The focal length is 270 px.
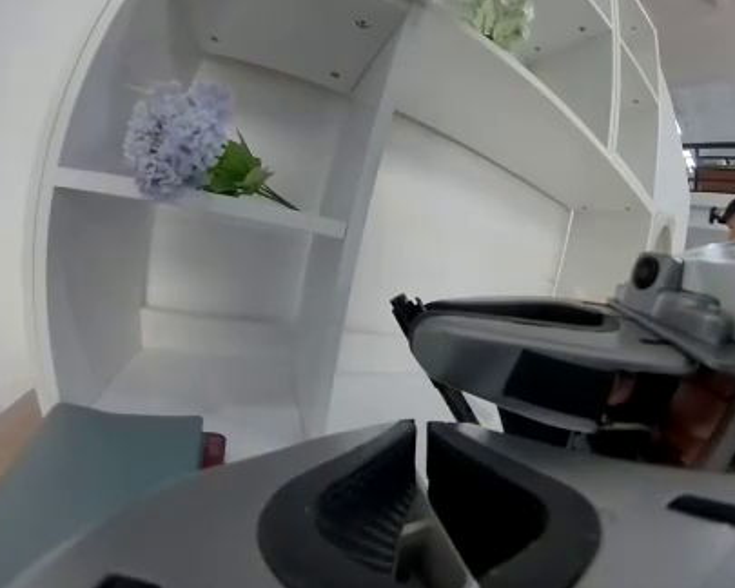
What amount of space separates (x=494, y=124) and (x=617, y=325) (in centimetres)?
44.4

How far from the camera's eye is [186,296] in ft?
1.399

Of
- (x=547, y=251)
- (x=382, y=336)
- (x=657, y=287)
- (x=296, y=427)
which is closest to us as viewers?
(x=657, y=287)

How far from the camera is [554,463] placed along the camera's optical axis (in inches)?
2.20

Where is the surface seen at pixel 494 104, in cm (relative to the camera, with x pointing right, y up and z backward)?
(18.1, 28.9, -33.0)

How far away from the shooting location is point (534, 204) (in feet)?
2.002

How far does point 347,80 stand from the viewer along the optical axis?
36.0 cm

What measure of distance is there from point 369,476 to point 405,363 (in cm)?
50.4

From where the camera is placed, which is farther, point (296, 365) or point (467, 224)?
point (467, 224)

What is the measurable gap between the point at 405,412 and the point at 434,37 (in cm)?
52.2

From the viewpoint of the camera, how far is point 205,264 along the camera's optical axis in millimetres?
426

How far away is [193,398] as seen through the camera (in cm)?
32.9

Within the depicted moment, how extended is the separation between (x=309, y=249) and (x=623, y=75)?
2.752 ft

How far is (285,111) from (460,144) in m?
0.347

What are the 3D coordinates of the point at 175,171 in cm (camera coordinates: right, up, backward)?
(-13.3, 8.0, -16.4)

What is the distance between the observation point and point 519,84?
0.869ft

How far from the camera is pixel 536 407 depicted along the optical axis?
80mm

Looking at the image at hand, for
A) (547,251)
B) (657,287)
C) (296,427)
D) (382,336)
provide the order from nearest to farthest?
(657,287)
(296,427)
(382,336)
(547,251)

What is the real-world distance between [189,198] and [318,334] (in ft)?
0.560

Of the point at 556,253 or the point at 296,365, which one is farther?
the point at 556,253

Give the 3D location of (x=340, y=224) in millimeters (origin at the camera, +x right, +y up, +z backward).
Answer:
(-24, 60, -235)

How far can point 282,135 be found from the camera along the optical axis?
15.93 inches

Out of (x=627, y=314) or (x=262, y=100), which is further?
(x=262, y=100)
